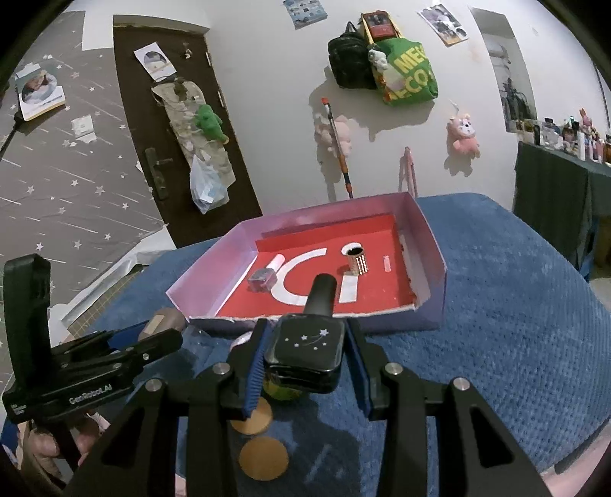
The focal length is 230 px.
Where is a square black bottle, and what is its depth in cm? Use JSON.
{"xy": [306, 354], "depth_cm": 9.6}
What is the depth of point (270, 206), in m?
1.65
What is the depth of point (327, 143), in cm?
120.7
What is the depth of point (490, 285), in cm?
20.9
